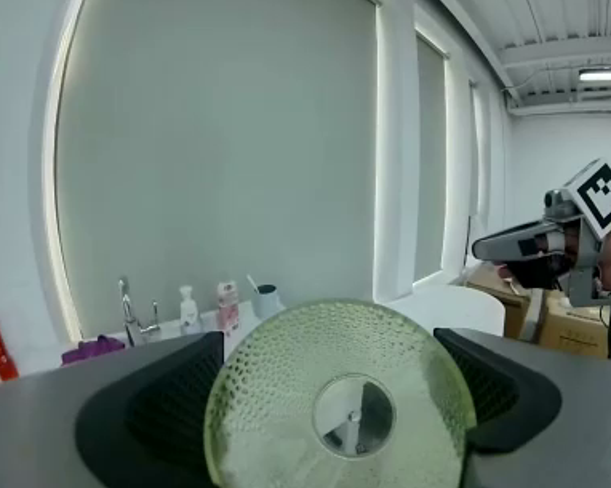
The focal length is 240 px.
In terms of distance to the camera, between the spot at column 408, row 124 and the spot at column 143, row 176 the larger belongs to the spot at column 408, row 124.
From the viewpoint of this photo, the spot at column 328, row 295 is 1.3m away.
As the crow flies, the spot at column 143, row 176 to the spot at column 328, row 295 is 1.0m.
